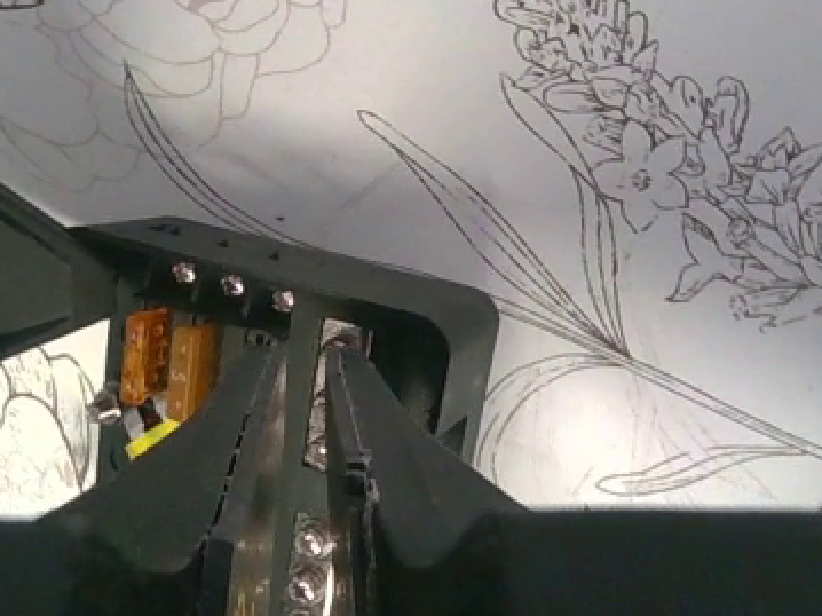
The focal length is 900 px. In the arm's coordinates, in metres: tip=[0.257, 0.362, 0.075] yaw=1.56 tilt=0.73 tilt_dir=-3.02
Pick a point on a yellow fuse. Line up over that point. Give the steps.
Yellow fuse: at (195, 344)
Where the gripper would land: (308, 323)
Error right in the image ≈ -0.024 m
Error up in the image ≈ -0.005 m
Image right, in the arm's axes = (cos(yaw), sin(yaw)) = (cos(1.56), sin(1.56)) = (0.011, 1.000)
Image up, in the arm's axes = (-sin(yaw), cos(yaw)) = (-1.000, 0.011)
Move = error right × image right + error up × image up = -0.024 × (0.011, 1.000) + (-0.005) × (-1.000, 0.011) = (0.005, -0.024) m
Target = tip + move = (0.257, 0.362) + (0.005, -0.024) = (0.262, 0.338) m
Length of the move = √(0.005² + (-0.024)²) = 0.025 m
Already lined up (within 0.02 m)? 0.025 ≥ 0.02, so no
